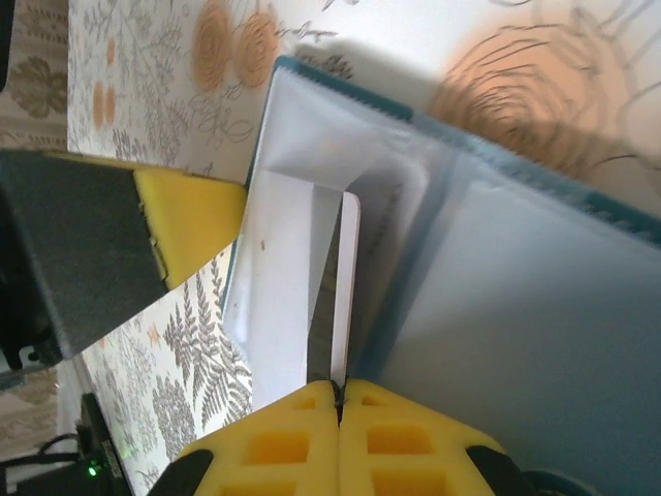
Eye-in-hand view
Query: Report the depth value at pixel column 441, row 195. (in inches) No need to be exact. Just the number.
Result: 4
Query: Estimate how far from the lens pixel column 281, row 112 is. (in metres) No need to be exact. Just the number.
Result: 0.13
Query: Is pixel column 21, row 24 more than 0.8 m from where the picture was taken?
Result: Nope.
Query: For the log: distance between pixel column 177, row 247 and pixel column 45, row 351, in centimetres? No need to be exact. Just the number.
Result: 5
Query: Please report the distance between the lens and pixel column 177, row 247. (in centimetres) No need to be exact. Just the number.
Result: 12
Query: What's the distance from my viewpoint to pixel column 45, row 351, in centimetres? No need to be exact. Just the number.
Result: 12
